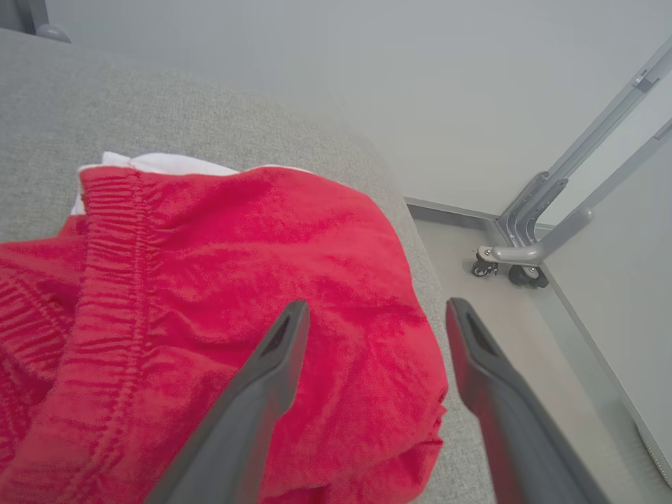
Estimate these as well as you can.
What's the as-the-crow-flies distance from the garment located at <204, 280> to point <540, 372> (centimeters)?

80.1 cm.

Tell me how far into the scene point <410, 167> sits, measured from the camera. Measure in centimeters.

75.0 cm.

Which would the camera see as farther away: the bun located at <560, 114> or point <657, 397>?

Not in this picture.

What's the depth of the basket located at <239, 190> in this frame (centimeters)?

Not in view.

